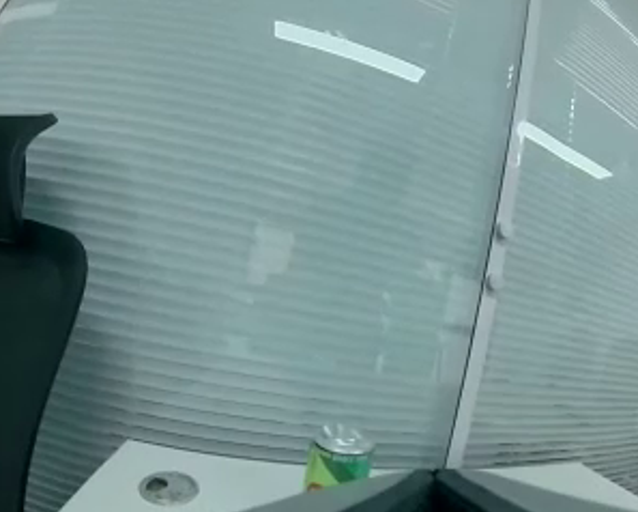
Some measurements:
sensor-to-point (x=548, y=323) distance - 50.8 centimetres.
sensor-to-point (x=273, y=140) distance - 52.4 centimetres.
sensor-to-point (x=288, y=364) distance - 49.1 centimetres.
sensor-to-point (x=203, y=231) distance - 50.6 centimetres.
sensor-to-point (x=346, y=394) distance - 48.8 centimetres.
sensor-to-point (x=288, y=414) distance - 48.2 centimetres.
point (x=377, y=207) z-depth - 52.0 centimetres.
